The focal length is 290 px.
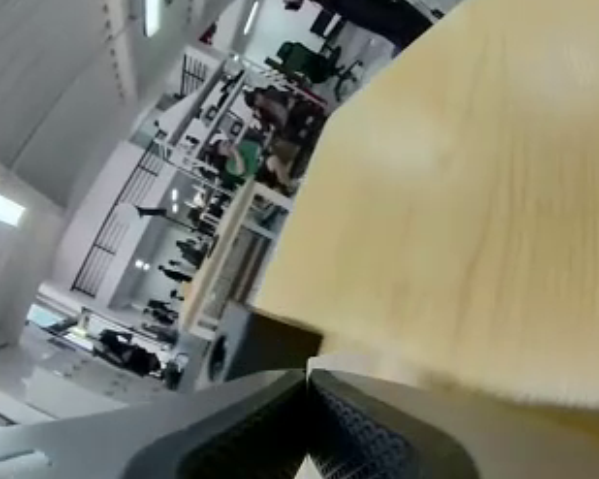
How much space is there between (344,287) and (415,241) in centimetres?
8.5

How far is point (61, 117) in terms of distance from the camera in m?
2.490

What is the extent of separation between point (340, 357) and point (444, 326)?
97 mm

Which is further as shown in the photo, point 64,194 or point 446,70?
point 64,194

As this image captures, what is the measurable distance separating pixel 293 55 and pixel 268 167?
74.39 inches

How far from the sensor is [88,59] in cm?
239.0

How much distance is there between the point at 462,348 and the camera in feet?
0.423

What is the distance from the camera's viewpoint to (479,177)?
16.1 cm

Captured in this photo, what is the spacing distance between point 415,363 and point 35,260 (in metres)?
4.556

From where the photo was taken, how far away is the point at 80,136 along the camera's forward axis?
10.047 ft

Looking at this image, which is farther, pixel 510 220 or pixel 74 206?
pixel 74 206

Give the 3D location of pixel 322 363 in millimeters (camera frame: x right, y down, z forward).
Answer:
(19, 102, 233)

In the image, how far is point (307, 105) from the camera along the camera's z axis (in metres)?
3.494

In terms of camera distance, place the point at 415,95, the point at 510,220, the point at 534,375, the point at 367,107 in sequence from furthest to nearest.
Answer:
the point at 367,107 > the point at 415,95 > the point at 510,220 > the point at 534,375

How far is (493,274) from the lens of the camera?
0.423ft

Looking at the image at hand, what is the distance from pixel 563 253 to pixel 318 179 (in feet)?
1.263

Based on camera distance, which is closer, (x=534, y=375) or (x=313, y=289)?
(x=534, y=375)

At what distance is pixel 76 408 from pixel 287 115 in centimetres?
393.6

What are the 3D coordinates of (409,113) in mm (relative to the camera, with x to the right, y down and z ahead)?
(114, -129, 276)

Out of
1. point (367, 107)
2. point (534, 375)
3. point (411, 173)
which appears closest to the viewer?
point (534, 375)

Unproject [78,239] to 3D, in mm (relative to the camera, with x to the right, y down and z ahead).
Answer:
(-4267, 39, 4960)

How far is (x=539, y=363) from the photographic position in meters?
0.092

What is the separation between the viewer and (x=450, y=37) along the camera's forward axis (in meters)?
0.254
